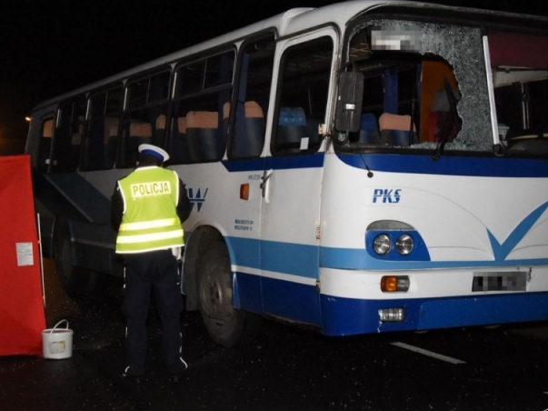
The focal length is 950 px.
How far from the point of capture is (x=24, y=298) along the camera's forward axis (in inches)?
337

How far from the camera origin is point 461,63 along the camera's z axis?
7202 mm

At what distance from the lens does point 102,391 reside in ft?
24.2

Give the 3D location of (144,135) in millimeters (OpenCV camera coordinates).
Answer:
(-1464, -789, 10782)

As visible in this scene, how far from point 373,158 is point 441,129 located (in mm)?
683

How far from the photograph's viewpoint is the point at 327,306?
698 centimetres

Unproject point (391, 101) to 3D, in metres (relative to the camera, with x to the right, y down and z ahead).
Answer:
(0.93, -0.83, 7.63)

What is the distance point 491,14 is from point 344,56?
126cm

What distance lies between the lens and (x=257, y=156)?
8187 mm

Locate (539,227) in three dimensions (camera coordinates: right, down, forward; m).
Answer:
(2.06, 0.17, 7.48)

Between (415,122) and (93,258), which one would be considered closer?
(415,122)

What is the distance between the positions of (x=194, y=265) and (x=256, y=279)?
4.39 ft

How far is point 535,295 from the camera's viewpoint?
745 centimetres

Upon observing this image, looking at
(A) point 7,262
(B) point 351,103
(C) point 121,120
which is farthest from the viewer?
(C) point 121,120

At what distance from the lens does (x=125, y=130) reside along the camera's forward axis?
447 inches

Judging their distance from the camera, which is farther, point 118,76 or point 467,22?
point 118,76

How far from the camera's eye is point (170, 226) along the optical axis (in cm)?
770

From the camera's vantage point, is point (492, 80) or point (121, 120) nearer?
point (492, 80)

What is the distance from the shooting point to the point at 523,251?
7.40 metres

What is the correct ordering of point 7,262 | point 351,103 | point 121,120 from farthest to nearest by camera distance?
point 121,120 > point 7,262 > point 351,103

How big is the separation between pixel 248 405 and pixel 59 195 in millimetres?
7546

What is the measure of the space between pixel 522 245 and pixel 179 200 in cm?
275

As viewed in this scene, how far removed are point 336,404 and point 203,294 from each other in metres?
2.49
